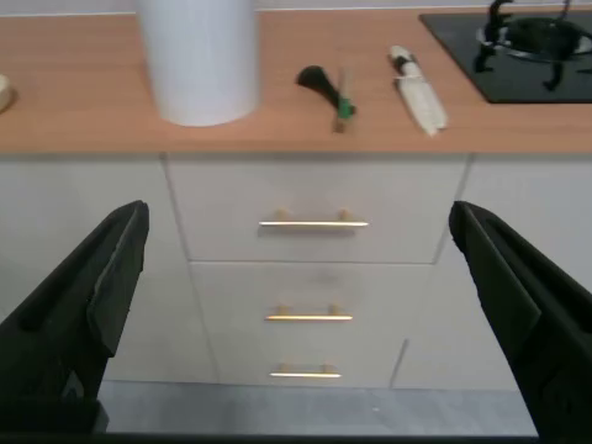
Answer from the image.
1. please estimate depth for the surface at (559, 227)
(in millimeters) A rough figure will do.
558
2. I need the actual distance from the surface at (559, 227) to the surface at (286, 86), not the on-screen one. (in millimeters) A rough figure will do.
415
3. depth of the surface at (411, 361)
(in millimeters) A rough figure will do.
834
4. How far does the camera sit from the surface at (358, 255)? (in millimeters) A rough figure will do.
605
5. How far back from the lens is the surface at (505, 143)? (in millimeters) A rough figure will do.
460
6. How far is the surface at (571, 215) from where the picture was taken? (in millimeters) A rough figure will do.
542
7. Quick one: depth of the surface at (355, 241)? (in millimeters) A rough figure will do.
583
